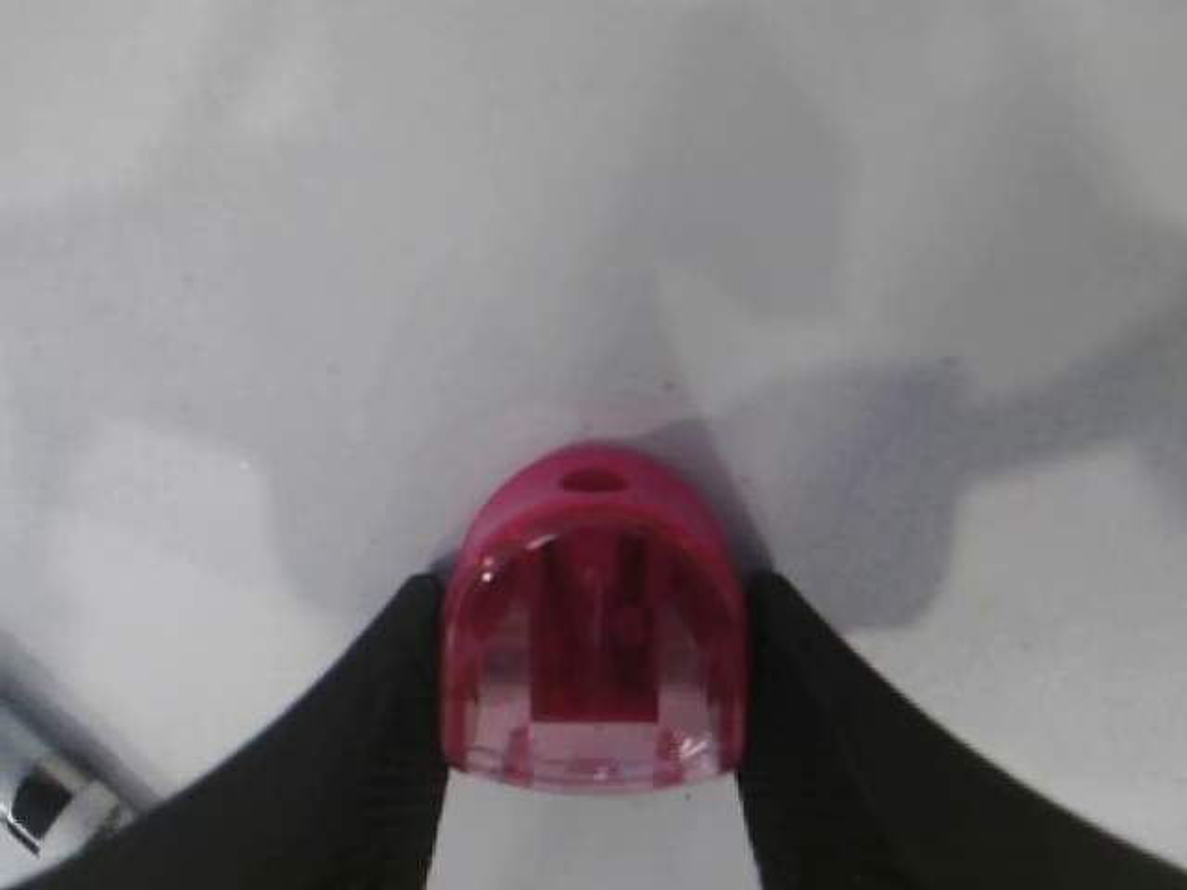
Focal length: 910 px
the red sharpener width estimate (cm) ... 3
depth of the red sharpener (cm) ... 10
